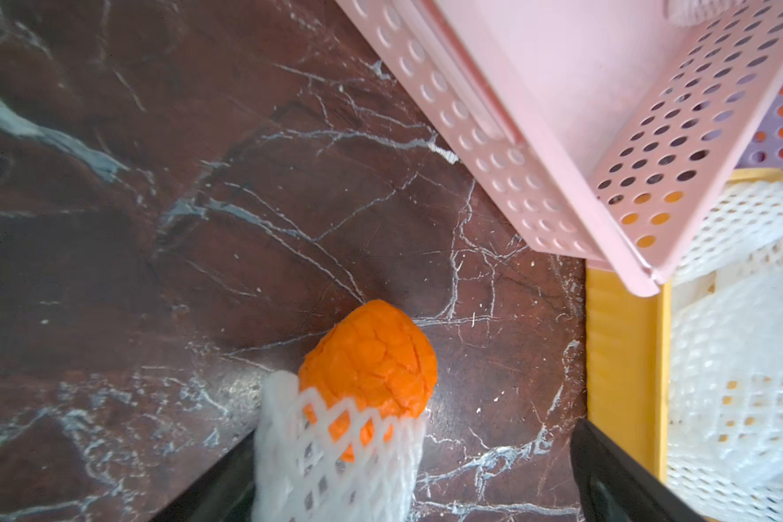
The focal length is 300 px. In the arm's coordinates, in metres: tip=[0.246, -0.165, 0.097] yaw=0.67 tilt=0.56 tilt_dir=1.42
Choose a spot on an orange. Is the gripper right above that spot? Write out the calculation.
Orange: pixel (367, 357)
Spot straight below the gripper: (399, 397)
Offset right in the image ≈ -0.010 m
Offset up in the image ≈ 0.014 m
Image right, in the arm's axes = (cos(yaw), sin(yaw)) = (cos(0.67), sin(0.67)) = (0.784, 0.621)
Image up, in the arm's axes = (-sin(yaw), cos(yaw)) = (-0.621, 0.784)
Move = offset right × image right + offset up × image up = -0.010 × (0.784, 0.621) + 0.014 × (-0.621, 0.784) = (-0.017, 0.005) m
Goal = tip + move = (0.246, -0.165) + (-0.017, 0.005) = (0.229, -0.160) m
Distance to move = √((-0.017)² + 0.005²) = 0.018 m
Lined up (within 0.02 m)? 0.018 < 0.02, so yes
